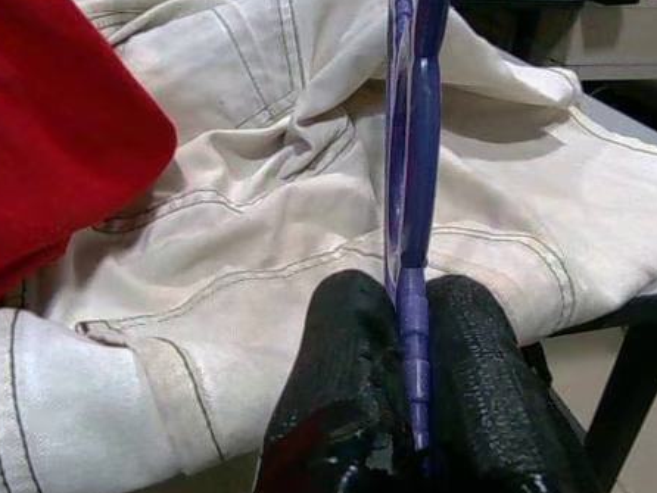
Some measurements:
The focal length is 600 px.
**From the camera, how far is the spot at pixel column 27, row 58 in centimeters? Return JSON.**
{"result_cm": 19.7}

**From the camera, how far is the spot at pixel column 575, row 252 in centimeters? Return JSON.**
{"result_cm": 23.3}

**From the camera, how far is the spot at pixel column 248, row 87 in centimeters? Return JSON.**
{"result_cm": 30.6}

**From the camera, how far is the spot at pixel column 180, row 208 in centimeters? Return JSON.**
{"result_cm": 25.4}

